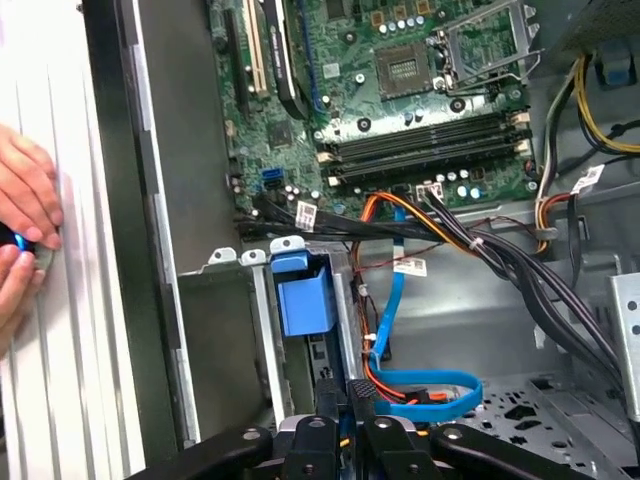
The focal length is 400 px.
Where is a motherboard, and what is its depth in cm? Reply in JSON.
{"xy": [354, 99], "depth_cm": 33.2}
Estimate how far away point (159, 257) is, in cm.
19.5
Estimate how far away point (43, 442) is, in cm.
40.9
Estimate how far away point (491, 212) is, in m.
0.317
